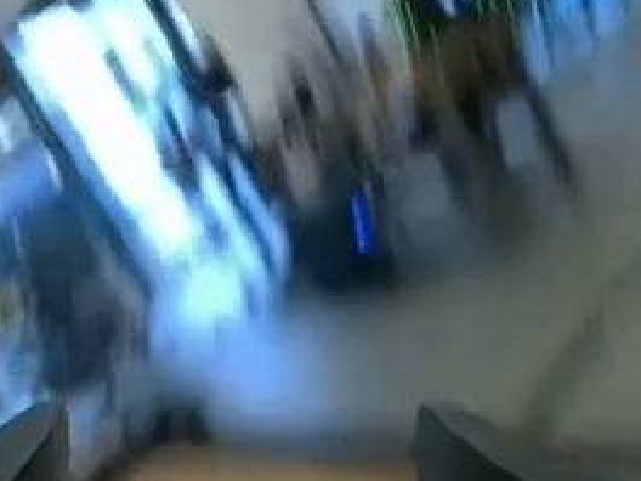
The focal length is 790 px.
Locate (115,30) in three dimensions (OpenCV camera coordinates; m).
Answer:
(-0.988, -1.008, 3.775)

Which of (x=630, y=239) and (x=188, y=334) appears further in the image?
(x=188, y=334)

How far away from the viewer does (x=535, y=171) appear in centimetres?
379.2

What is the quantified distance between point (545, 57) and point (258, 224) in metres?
1.540

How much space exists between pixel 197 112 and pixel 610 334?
2.161 meters

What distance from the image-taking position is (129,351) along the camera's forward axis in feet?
12.561

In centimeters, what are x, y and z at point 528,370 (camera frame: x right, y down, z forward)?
(62.9, 40.6, 256.0)

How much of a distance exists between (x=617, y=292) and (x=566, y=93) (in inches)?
68.24

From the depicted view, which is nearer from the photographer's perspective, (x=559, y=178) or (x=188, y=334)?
(x=559, y=178)

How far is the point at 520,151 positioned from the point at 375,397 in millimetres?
1696

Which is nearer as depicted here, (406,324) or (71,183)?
(406,324)

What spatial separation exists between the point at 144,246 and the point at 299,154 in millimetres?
886

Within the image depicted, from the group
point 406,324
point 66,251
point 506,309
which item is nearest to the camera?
point 506,309

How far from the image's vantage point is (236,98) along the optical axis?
3853 millimetres

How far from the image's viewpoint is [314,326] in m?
3.571

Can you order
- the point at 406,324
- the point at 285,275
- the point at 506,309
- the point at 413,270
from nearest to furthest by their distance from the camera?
the point at 506,309 → the point at 406,324 → the point at 413,270 → the point at 285,275

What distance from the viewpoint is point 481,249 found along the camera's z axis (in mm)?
3401

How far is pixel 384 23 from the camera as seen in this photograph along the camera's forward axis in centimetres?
385.0

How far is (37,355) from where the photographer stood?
3670mm

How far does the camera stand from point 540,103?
4155 mm

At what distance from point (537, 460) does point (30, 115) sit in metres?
4.004

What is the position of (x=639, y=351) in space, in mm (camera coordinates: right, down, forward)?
(887, 318, 2390)

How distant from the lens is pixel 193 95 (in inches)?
151.75
